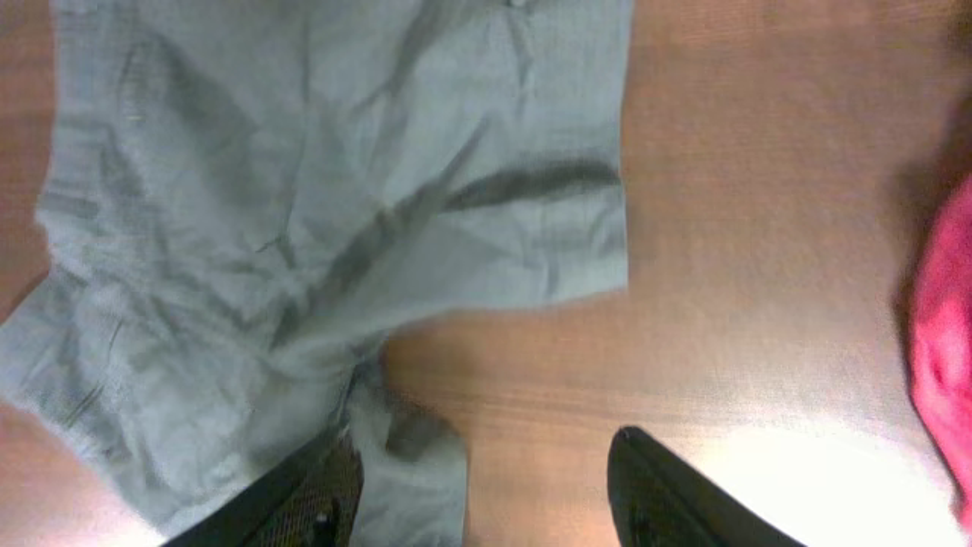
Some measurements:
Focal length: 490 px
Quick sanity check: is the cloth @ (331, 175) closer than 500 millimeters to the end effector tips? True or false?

True.

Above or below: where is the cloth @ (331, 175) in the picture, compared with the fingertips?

Above.

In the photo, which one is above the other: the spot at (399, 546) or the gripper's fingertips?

The gripper's fingertips.

